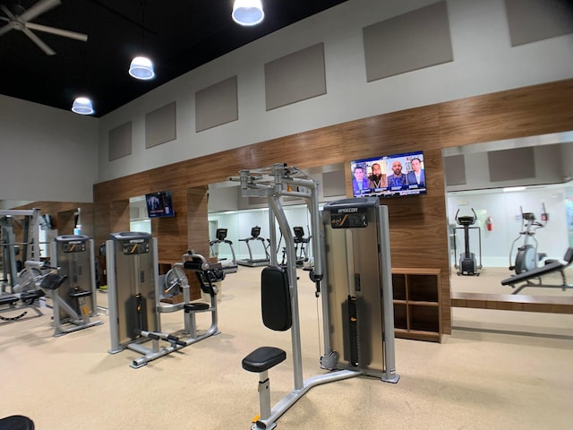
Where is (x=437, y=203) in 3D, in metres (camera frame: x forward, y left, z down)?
(4.23, -2.10, -0.16)

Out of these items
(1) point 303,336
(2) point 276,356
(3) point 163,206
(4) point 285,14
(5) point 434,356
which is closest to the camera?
(2) point 276,356

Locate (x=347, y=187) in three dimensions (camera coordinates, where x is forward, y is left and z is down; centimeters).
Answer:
(485, -98, -44)

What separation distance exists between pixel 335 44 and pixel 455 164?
5.33 metres

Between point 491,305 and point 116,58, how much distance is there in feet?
25.7

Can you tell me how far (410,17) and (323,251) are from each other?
3734mm

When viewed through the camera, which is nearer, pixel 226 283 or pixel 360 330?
pixel 360 330

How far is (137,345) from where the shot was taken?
4133mm

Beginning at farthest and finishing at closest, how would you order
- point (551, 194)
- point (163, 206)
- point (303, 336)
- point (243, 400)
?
point (551, 194) > point (163, 206) > point (303, 336) > point (243, 400)

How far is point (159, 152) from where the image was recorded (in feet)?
24.6

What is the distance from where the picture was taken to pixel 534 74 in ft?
12.3

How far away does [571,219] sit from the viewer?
802cm

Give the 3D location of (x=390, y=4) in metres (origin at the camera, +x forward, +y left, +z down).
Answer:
(4.56, -1.57, -3.17)

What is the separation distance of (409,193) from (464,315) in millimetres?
2424

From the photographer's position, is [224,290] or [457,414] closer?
[457,414]

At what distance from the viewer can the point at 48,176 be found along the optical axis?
812 centimetres

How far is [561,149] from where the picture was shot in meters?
7.34

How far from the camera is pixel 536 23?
373 cm

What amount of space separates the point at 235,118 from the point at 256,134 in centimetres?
67

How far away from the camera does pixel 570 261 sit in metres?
5.08

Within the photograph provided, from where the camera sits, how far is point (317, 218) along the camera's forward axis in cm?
309

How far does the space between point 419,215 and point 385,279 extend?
1.73 m
